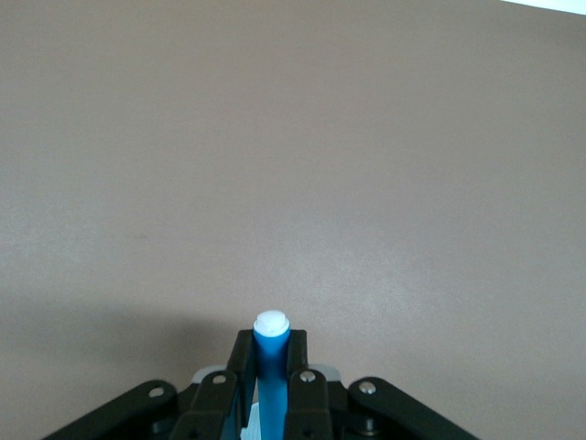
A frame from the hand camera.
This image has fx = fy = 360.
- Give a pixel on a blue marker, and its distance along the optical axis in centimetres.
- (271, 359), 15 centimetres
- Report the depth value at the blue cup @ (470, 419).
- Not in the image
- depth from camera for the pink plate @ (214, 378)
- Can't see any pink plate
